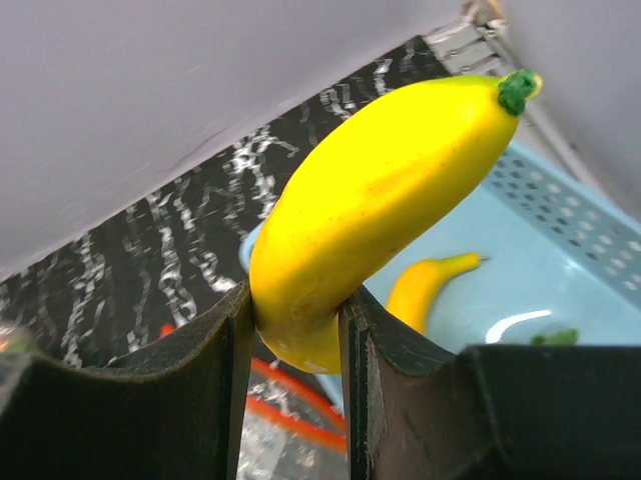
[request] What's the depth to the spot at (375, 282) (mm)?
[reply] The spot at (375, 282) sits about 358mm away.
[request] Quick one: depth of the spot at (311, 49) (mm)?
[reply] The camera is 435mm from the spot at (311, 49).
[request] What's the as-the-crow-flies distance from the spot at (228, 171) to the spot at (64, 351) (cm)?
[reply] It's about 29.5cm.
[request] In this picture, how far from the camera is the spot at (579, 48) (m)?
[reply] 0.331m or so.
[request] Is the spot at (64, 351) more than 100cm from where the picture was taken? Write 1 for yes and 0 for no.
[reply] 0
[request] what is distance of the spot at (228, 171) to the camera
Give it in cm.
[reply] Estimated at 47.9cm.
